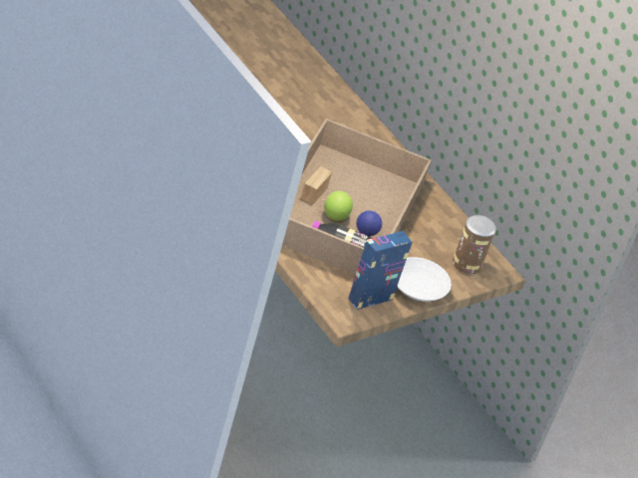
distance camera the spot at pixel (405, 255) 3.73 metres
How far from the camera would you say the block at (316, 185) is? 3.97 metres
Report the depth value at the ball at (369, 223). 3.87 metres
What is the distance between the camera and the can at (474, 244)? 3.88 metres
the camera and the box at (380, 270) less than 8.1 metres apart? Yep
